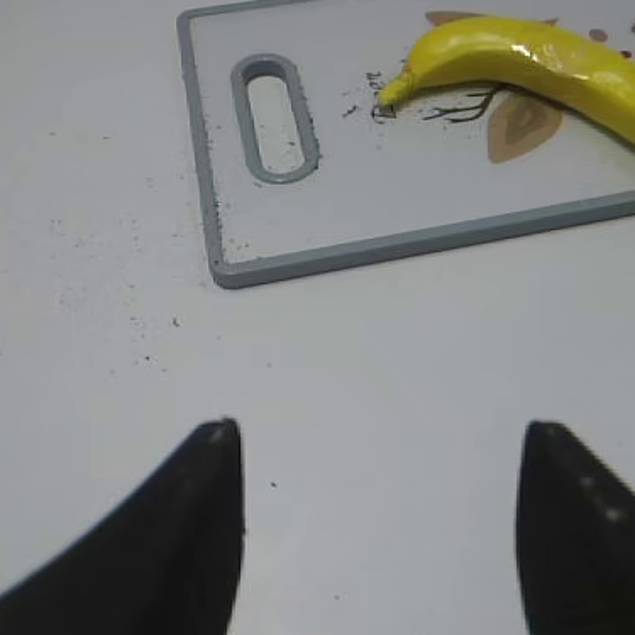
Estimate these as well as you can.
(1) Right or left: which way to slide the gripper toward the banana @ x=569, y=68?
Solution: right
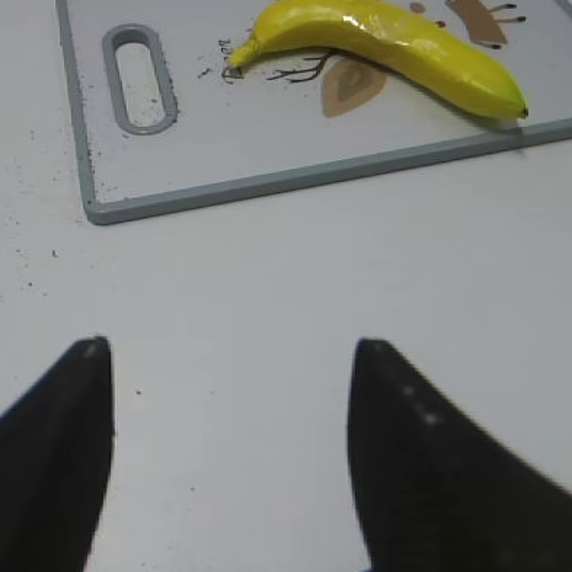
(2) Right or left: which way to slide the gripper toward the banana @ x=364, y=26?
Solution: right
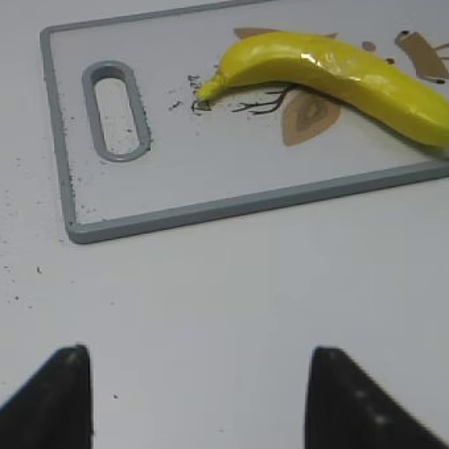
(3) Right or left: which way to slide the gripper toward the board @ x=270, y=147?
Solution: right
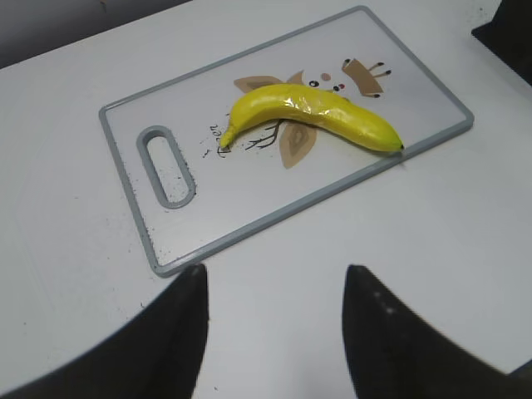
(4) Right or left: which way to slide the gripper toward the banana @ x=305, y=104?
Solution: right
